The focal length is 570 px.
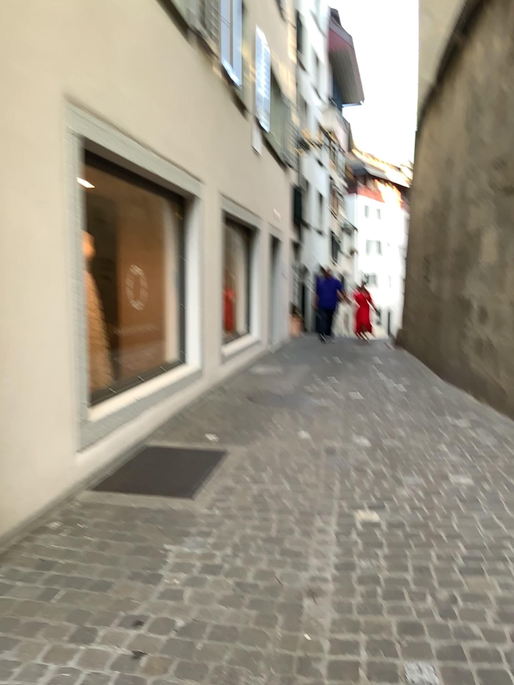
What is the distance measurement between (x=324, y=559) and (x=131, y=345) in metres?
2.00

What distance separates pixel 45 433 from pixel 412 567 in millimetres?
1887

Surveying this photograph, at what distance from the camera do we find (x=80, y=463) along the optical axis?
3266mm

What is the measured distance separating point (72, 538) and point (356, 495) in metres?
1.58

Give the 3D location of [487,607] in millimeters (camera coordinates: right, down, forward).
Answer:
(885, 1043, 2184)

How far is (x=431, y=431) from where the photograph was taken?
4402mm

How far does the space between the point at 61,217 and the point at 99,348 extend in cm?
82

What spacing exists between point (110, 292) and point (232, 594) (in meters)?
1.98

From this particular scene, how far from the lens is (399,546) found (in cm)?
270

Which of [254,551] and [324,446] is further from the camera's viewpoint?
[324,446]

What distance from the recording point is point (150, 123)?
13.2 ft

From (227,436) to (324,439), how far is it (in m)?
0.74

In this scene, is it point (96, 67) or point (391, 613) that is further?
point (96, 67)

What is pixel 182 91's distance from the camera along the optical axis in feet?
15.9

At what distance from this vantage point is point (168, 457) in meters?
3.94

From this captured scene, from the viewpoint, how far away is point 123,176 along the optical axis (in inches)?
155

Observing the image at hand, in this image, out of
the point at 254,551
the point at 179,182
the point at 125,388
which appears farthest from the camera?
the point at 179,182

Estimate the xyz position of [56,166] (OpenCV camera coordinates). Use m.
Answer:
(-1.03, -0.87, 2.95)

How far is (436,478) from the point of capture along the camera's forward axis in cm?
356

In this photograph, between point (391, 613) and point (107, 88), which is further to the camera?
point (107, 88)

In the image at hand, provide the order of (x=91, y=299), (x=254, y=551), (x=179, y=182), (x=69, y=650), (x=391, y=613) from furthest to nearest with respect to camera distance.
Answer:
1. (x=179, y=182)
2. (x=91, y=299)
3. (x=254, y=551)
4. (x=391, y=613)
5. (x=69, y=650)

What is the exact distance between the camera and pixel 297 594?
228 centimetres

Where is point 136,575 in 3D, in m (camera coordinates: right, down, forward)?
(-0.50, 1.02, 2.41)
